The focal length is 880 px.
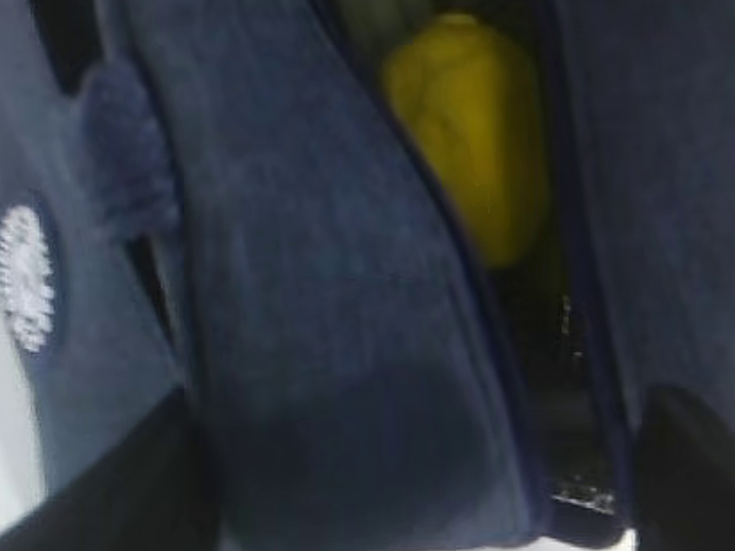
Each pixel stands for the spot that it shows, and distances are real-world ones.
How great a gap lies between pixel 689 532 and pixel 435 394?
32 millimetres

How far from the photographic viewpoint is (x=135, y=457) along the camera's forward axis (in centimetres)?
9.9

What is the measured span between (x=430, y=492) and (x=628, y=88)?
6.2cm

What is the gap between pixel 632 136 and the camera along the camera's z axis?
12.2 centimetres

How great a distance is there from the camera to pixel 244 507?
10.9 centimetres

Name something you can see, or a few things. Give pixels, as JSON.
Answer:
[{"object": "yellow lemon", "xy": [473, 140]}]

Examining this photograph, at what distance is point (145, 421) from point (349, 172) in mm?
38

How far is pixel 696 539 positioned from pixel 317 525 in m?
0.043

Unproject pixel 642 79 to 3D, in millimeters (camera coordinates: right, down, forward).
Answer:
(40, -28, 123)

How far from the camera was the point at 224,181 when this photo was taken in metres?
0.101

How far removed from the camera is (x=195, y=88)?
0.101 meters

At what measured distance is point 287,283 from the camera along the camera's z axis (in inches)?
4.07

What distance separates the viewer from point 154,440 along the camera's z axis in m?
0.102

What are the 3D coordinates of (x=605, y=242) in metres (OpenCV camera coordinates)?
(0.032, -0.004, 0.118)

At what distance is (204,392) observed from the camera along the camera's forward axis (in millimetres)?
106
